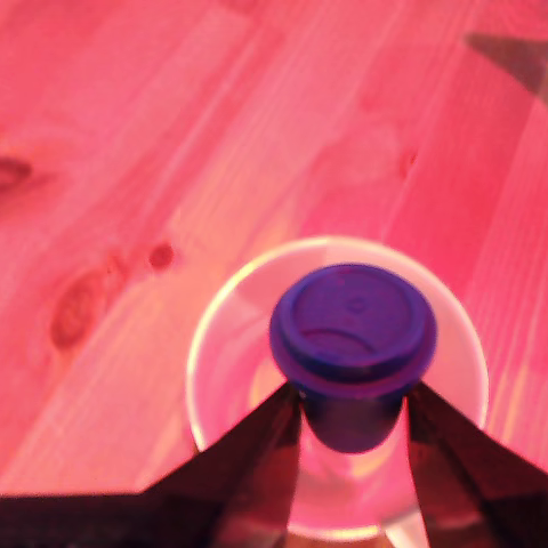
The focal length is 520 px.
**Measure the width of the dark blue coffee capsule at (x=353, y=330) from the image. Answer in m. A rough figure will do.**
Approx. 0.03 m

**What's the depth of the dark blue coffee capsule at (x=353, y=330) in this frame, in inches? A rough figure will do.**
Approx. 4 in

